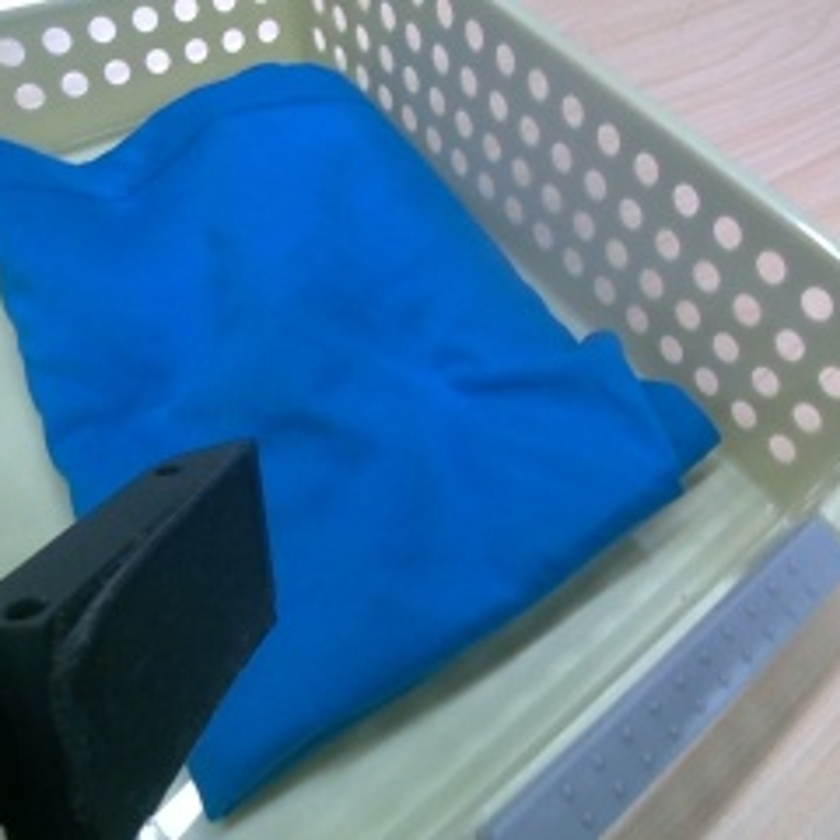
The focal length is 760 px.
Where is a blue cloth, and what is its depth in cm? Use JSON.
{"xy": [264, 292], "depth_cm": 21.8}
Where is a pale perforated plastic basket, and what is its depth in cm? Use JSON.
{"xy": [673, 257], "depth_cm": 21.6}
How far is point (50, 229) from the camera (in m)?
0.22
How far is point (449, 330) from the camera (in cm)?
23.5
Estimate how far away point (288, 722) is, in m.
0.16
